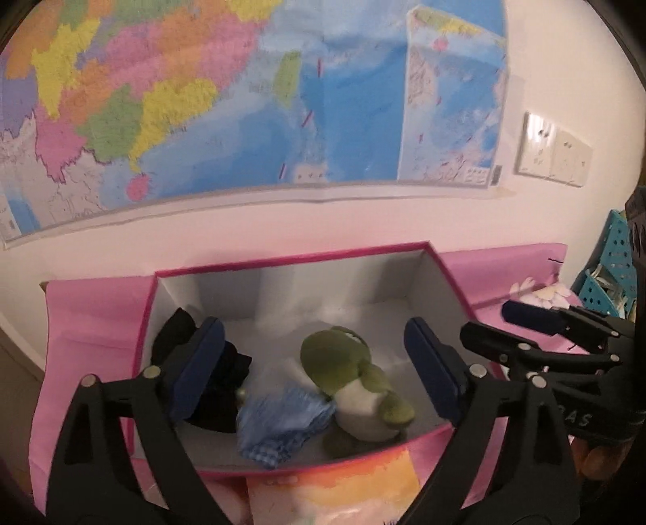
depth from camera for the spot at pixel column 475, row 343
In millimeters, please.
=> About 120 mm
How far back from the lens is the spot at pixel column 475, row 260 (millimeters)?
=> About 292 mm
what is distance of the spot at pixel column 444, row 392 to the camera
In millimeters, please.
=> About 71 mm
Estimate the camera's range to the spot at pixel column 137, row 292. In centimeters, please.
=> About 26.3 cm
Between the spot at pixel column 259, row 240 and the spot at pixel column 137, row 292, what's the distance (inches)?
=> About 7.2 in
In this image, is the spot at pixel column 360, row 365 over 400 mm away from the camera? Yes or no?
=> No
